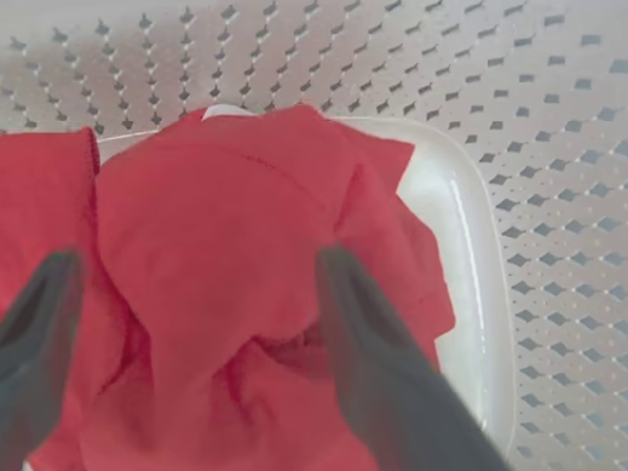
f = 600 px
Q: If I'm looking through this camera, how far away is point 627,362, in millimetres?
A: 256 millimetres
Q: What's the range from the camera to point 483,91, in millimetres?
A: 247 millimetres
Q: Compute the norm of the vector from point 483,91 to point 415,105. Measure in millimetres.
A: 29 millimetres
Q: Which is closest to the camera between point 415,105 and point 479,350?
A: point 415,105
Q: Along the camera's viewing axis, how much farther is point 466,212 than point 523,62, in millimetres?
A: 90 millimetres
Q: How far from the camera would you say point 433,149 is, in millimetres?
A: 295 millimetres
